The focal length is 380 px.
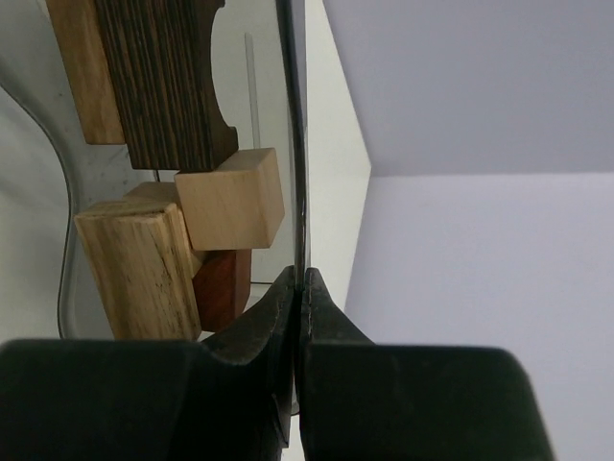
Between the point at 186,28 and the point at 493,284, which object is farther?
the point at 493,284

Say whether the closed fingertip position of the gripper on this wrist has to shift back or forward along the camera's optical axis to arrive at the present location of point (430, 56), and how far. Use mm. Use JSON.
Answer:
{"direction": "forward", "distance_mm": 332}

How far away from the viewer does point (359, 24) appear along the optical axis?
466 millimetres

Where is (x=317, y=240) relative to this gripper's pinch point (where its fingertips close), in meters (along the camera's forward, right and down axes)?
(0.312, 0.008, -0.004)

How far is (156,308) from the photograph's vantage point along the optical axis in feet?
0.385

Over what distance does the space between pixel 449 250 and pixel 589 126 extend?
257mm

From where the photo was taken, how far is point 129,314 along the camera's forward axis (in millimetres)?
119

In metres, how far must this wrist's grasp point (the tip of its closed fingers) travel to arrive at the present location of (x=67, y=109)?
0.129

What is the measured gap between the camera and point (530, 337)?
51.1 cm

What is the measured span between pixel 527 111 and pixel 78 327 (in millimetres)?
571

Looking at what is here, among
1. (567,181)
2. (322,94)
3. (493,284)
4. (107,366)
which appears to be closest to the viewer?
(107,366)

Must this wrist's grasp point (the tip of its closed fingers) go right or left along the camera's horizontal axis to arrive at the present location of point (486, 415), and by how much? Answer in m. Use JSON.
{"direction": "right", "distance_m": 0.019}

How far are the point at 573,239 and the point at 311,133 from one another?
42.7 cm

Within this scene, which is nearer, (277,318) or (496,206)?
(277,318)

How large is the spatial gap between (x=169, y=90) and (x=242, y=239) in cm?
4.9

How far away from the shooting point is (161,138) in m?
0.115

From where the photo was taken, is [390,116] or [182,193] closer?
[182,193]

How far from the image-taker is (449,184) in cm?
67.6

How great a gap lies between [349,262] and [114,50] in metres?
0.510

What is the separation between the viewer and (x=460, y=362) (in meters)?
0.032

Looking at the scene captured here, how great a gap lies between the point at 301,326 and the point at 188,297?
50 mm

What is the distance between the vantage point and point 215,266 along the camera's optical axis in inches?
5.10

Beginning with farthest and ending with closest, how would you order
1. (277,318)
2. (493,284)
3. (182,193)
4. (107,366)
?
(493,284) → (182,193) → (277,318) → (107,366)

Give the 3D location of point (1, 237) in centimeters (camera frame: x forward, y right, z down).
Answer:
(15.0, -12.6, 0.4)

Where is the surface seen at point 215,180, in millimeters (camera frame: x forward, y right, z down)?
(116, -31, -15)

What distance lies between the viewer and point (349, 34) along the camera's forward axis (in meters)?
0.480

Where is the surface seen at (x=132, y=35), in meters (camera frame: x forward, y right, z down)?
(0.105, -0.051, -0.055)
